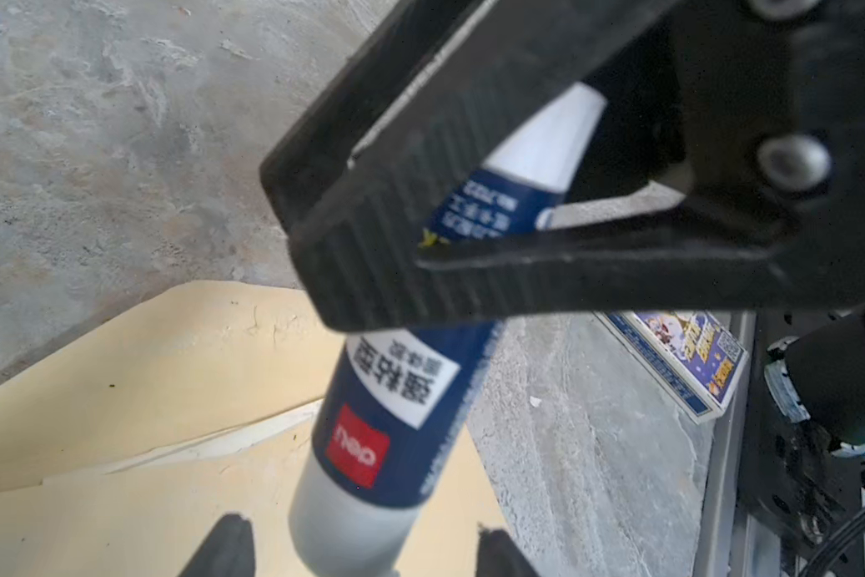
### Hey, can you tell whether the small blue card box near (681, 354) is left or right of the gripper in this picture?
right

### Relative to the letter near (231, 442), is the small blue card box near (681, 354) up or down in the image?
up

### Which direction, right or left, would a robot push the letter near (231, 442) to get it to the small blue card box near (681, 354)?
right

